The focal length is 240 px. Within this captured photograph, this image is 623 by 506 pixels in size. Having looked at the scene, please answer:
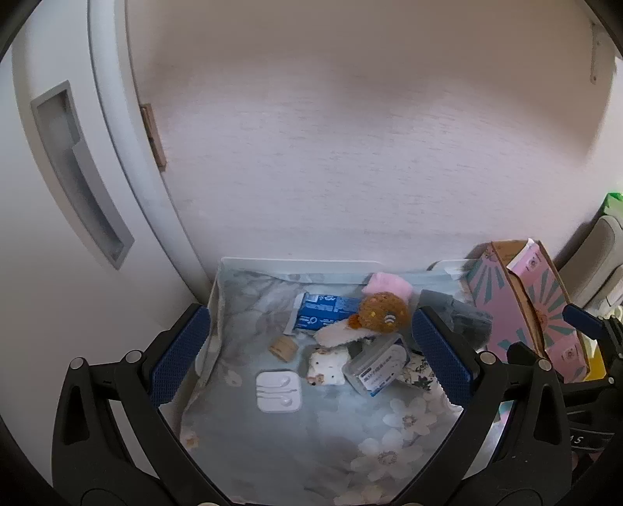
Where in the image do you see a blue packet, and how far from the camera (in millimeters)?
(325, 313), 350 millimeters

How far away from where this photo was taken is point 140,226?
251mm

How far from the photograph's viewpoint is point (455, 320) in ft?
0.926

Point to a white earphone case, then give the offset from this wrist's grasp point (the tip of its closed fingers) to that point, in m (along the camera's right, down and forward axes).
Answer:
(278,391), offset (-0.043, 0.167, 0.153)

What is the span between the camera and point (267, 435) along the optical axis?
0.786ft

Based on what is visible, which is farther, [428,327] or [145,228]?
[145,228]

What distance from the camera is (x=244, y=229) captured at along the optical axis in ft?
1.128

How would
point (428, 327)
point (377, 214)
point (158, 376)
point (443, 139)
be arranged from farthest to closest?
point (377, 214) > point (443, 139) > point (428, 327) > point (158, 376)

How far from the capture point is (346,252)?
0.374 m

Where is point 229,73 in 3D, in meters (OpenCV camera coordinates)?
(-0.083, -0.175, 0.189)

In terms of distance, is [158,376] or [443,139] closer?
[158,376]

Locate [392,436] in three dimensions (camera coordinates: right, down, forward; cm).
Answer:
(10.5, 24.7, 22.1)

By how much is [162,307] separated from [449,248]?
46.4 centimetres

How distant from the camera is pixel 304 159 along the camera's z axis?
0.264 m

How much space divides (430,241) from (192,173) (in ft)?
1.194

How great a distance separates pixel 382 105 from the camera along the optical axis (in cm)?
21.2

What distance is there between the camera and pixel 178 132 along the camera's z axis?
0.232m

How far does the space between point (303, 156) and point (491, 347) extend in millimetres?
426

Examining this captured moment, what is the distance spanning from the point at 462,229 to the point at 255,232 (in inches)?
12.79
